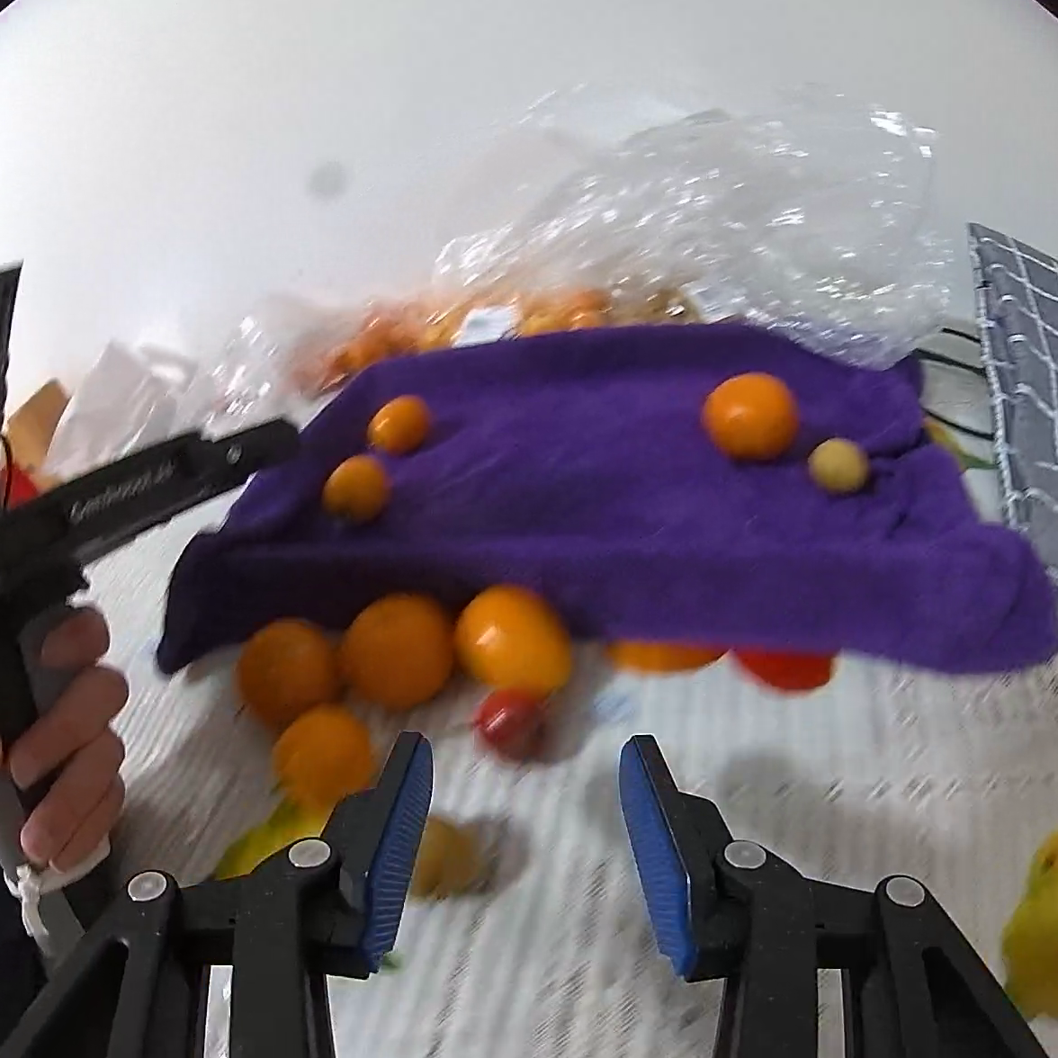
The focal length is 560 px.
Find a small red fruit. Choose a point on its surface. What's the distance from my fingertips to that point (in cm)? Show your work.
Where the fingertips would meet: at (526, 759), depth: about 12.9 cm
Small red fruit: at (509, 721), depth: about 15.7 cm
Forward = object depth - fingertip depth = 15.7 - 12.9 = 2.8 cm
Right of the fingertips: about -0.5 cm
Down from the fingertips: about -0.4 cm
Total distance = sqrt(forward^2 + right^2 + down^2) = sqrt(2.8^2 + (-0.5)^2 + (-0.4)^2) = 2.9 cm
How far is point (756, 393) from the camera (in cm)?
21.4
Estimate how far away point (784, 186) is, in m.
0.25
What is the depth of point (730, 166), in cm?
26.3
